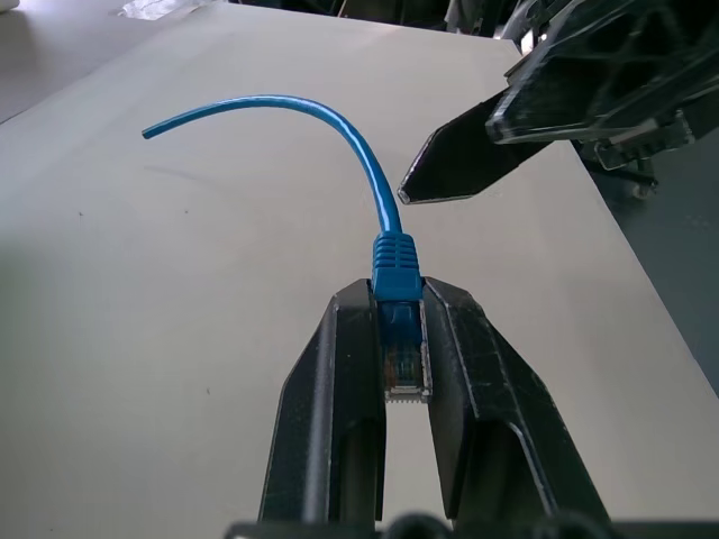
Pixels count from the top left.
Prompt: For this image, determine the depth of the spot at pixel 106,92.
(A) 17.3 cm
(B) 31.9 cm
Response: B

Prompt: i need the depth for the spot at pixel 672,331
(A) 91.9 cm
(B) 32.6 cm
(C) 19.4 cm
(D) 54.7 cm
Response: C

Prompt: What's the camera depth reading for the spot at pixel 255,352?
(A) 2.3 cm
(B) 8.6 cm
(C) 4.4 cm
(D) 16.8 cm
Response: D

